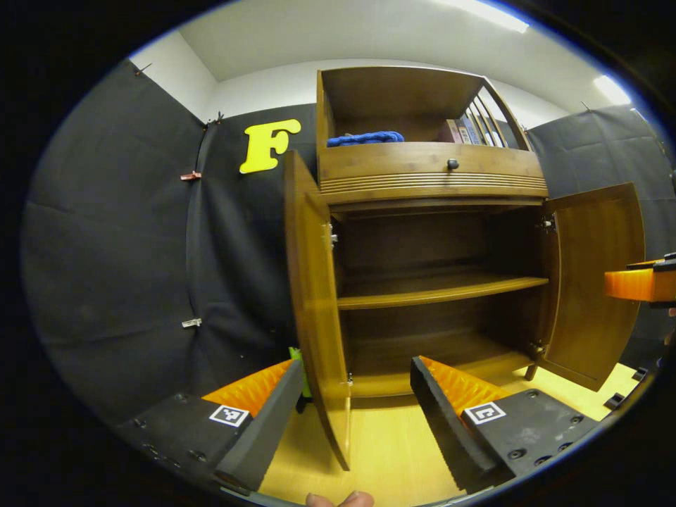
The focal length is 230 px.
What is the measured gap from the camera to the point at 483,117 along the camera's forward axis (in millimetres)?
553

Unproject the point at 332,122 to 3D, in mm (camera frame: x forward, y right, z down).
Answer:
(698, -31, -547)

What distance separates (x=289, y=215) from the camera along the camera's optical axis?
179 millimetres

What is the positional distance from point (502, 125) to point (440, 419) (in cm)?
156.0

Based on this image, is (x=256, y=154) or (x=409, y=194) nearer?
(x=409, y=194)

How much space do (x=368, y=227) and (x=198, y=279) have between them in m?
0.754

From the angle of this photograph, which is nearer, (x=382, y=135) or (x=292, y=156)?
(x=292, y=156)

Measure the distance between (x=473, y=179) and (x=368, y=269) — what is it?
0.492 meters

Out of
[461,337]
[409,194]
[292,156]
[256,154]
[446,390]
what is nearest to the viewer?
[446,390]

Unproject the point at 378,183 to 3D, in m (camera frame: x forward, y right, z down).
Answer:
(0.436, 0.081, -0.164)

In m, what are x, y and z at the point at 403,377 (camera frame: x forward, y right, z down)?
(0.535, 0.183, 0.405)

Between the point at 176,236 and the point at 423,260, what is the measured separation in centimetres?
99.0

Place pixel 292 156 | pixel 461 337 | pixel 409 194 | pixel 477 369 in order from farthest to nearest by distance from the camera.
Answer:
1. pixel 461 337
2. pixel 477 369
3. pixel 409 194
4. pixel 292 156

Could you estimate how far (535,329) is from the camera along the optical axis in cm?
41.7

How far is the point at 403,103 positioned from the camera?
0.690 m

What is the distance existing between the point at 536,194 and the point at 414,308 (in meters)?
0.601

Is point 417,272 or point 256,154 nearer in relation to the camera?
point 417,272

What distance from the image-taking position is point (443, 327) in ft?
2.481

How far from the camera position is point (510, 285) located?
0.405 meters

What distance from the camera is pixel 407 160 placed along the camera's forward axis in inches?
16.89

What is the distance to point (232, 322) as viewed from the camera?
88.8 cm

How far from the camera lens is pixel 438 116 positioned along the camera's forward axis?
0.765m

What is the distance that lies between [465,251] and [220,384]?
1.283 m
